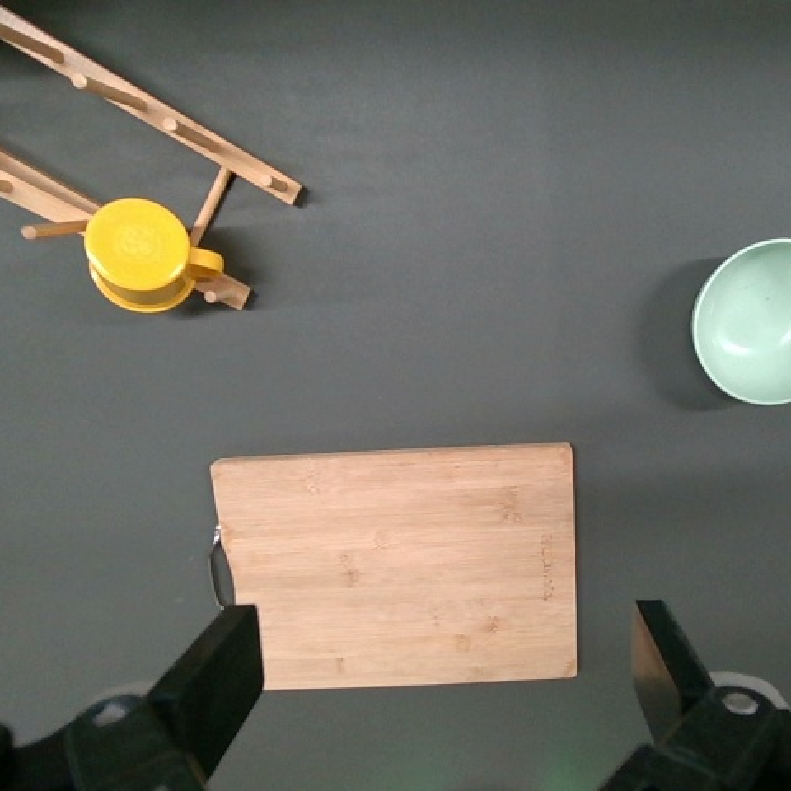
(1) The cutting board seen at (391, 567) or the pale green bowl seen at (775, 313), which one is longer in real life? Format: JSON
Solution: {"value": "cutting board"}
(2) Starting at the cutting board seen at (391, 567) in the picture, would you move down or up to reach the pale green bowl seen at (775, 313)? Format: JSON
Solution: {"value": "up"}
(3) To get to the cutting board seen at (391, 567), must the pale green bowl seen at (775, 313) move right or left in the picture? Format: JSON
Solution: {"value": "left"}
